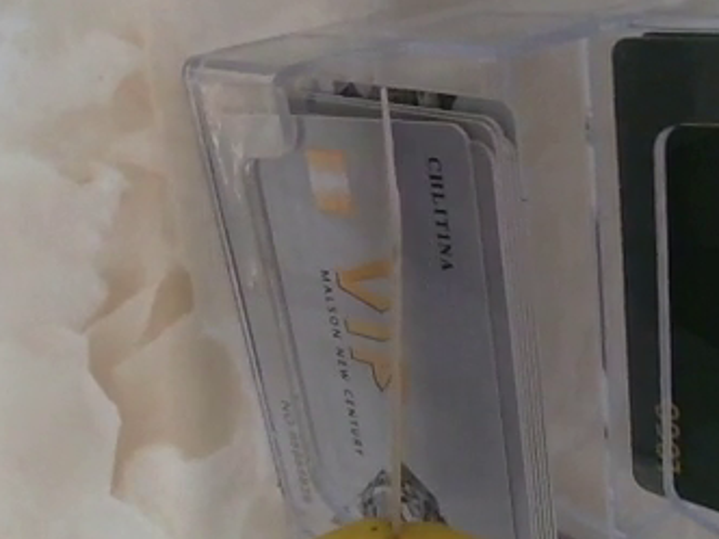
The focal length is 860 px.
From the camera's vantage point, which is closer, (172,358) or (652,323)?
(652,323)

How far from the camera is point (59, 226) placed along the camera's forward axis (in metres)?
0.147

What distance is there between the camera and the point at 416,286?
0.132 metres

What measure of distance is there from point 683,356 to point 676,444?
0.76 inches

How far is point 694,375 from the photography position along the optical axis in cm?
14.1

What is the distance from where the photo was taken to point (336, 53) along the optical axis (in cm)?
14.0

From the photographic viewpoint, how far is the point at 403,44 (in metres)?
0.143

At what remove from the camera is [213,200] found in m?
0.157

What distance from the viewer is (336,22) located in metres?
0.157

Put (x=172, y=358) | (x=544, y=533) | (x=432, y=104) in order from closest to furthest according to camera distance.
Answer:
(x=432, y=104)
(x=544, y=533)
(x=172, y=358)

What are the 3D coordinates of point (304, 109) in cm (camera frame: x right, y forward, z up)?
(-0.9, 13.4, 2.5)

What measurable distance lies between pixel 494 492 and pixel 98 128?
0.090 m

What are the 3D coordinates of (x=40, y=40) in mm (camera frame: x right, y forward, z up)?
(-51, 137, 37)

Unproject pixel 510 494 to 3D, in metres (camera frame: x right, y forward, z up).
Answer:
(0.024, 0.138, -0.036)

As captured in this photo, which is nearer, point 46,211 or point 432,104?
point 432,104

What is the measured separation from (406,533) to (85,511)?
0.322 feet

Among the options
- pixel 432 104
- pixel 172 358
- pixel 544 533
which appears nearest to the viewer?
pixel 432 104

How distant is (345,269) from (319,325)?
15mm

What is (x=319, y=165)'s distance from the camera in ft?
0.446

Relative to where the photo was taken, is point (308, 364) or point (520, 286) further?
point (308, 364)

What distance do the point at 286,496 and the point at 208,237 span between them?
0.199ft

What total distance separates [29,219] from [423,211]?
0.221ft

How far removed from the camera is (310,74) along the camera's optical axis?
0.132 meters
